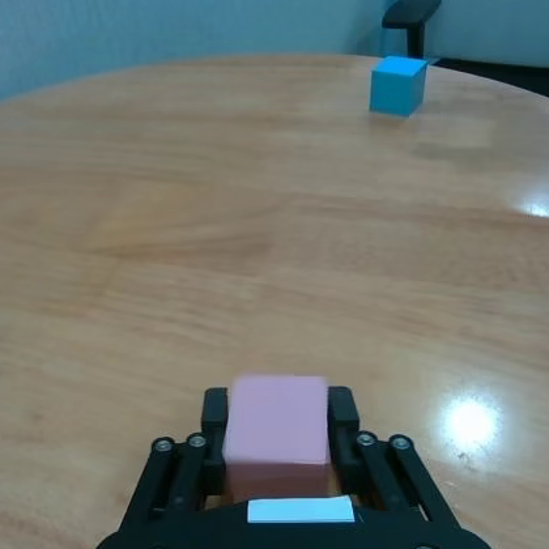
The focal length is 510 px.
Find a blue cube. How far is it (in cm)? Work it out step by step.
Location: (399, 77)
Endpoints: (394, 114), (400, 57)
Apparent size = sqrt((400 - 394)^2 + (114 - 57)^2) = 57 px
Physical size ≈ 4.0 cm
Distance = focal length * physical size / apparent size = 510 * 4.0 / 57 = 35.8 cm
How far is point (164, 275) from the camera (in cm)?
25.8
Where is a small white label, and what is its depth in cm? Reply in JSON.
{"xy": [292, 509], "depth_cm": 10.6}
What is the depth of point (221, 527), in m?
0.102
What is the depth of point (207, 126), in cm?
38.1
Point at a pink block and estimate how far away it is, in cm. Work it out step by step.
Location: (276, 429)
Endpoints: (225, 438), (327, 436)
Apparent size = sqrt((327 - 225)^2 + (438 - 436)^2) = 102 px
Physical size ≈ 2.9 cm
Distance = focal length * physical size / apparent size = 510 * 2.9 / 102 = 14.5 cm
